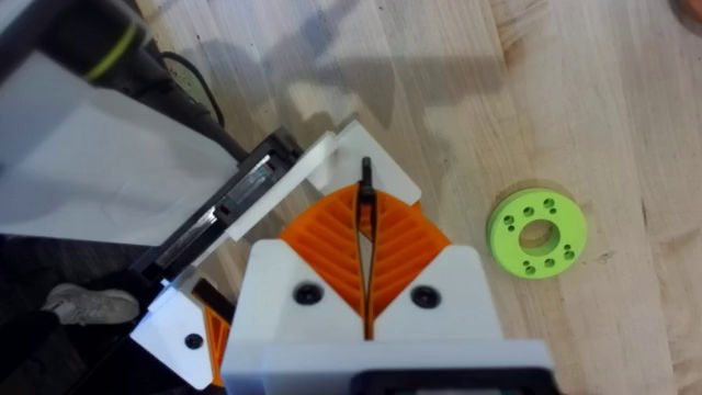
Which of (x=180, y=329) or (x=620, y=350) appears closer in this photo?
(x=180, y=329)

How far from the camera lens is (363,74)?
0.364m

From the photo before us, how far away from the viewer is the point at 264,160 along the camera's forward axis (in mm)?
195

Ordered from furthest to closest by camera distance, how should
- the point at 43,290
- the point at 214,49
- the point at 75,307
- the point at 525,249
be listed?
the point at 43,290
the point at 75,307
the point at 525,249
the point at 214,49

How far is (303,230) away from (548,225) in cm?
30.8

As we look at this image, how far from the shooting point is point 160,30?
360mm

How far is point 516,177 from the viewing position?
1.262 feet

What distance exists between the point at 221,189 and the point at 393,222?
0.279ft

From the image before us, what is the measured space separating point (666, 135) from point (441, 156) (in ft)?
0.673

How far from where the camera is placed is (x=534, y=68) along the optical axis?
356 mm

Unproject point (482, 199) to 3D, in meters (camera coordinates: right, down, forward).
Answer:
(0.123, 0.007, 0.392)

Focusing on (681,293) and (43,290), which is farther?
(43,290)

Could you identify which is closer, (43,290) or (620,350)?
(620,350)

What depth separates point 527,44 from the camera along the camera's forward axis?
0.351m

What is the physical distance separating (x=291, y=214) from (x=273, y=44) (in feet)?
0.532

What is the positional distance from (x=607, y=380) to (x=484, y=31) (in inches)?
15.75

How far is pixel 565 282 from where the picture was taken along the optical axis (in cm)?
41.4

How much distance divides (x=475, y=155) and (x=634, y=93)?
0.148 metres

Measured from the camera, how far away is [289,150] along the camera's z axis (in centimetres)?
20.1

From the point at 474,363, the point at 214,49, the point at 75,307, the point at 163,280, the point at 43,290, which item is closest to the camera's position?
the point at 474,363

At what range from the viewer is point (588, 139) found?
0.372m

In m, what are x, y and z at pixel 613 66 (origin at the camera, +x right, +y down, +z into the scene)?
(0.227, -0.111, 0.353)

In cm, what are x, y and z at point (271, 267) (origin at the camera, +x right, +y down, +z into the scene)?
(-3.2, 2.8, 15.0)
